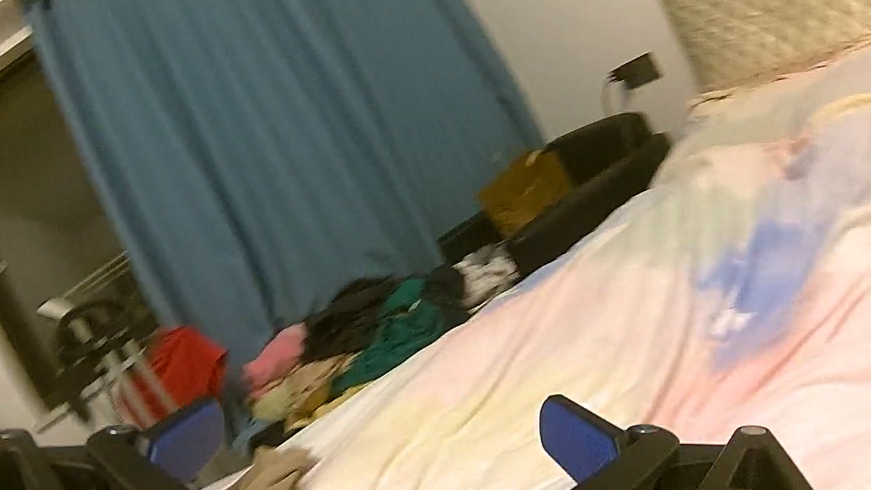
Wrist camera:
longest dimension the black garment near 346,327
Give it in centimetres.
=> 41 centimetres.
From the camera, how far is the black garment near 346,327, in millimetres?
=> 1478 millimetres.
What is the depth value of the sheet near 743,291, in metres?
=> 0.42 metres.
